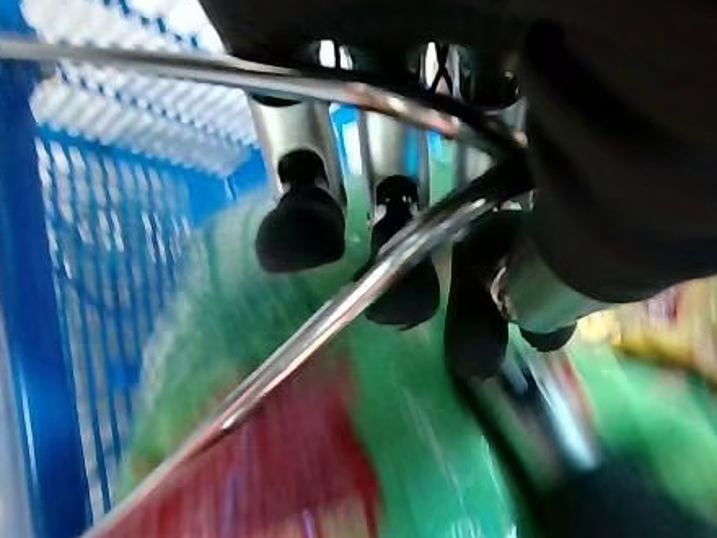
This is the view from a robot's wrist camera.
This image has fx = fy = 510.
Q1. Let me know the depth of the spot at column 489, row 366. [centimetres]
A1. That's 12.6 centimetres.

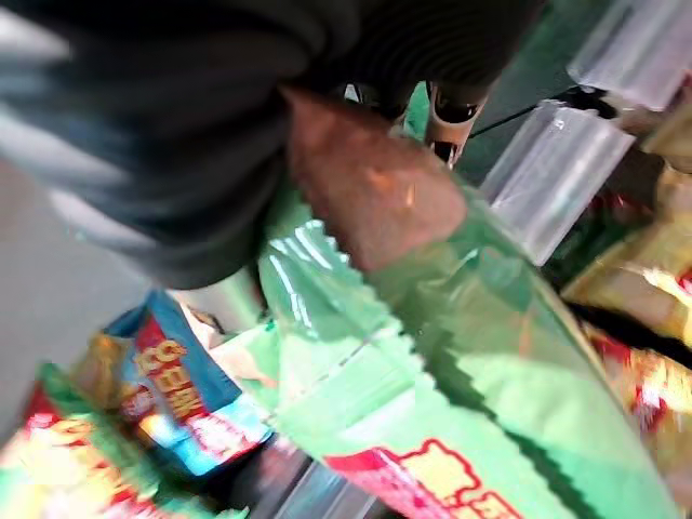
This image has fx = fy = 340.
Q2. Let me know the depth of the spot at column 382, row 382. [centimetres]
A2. That's 6.7 centimetres.

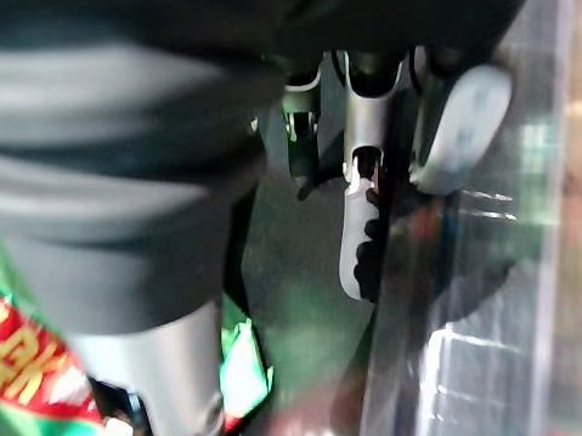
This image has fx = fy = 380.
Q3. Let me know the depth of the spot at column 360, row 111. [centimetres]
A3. That's 13.3 centimetres.

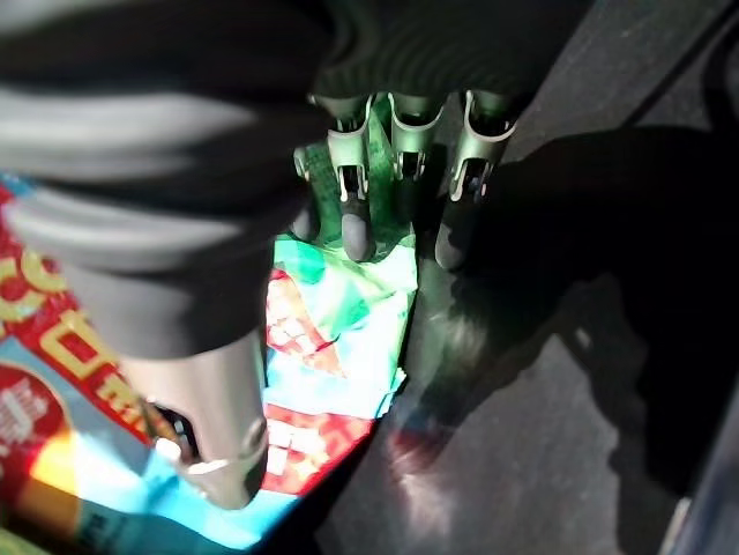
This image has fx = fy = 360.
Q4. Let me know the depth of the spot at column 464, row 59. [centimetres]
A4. That's 7.0 centimetres.

